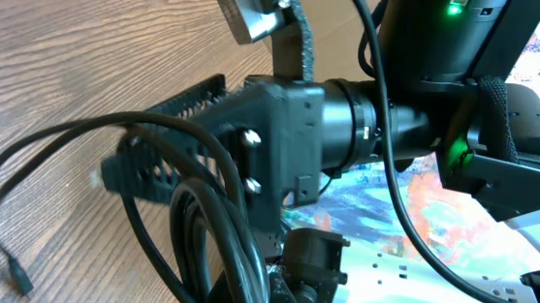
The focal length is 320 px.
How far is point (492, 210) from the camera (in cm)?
20.7
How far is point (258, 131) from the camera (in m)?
0.13
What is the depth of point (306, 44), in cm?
16.8
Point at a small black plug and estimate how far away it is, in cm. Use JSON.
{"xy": [18, 275], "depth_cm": 27.1}
